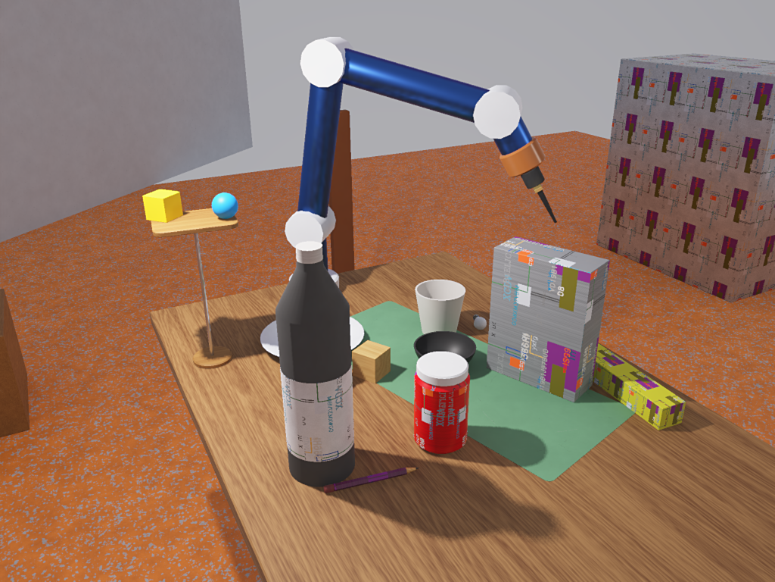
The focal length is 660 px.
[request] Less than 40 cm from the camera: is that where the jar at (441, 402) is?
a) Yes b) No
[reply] b)
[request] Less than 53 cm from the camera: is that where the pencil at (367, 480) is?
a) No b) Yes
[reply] a)
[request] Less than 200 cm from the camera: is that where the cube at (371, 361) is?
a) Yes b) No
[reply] a)
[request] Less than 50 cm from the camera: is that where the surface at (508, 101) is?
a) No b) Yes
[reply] a)
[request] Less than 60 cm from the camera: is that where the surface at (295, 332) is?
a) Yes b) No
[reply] b)
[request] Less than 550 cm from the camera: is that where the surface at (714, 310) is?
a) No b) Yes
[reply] b)
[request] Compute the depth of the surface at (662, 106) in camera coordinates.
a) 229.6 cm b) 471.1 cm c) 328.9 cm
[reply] c)
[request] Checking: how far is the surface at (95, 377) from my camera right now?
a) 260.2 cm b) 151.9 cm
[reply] a)
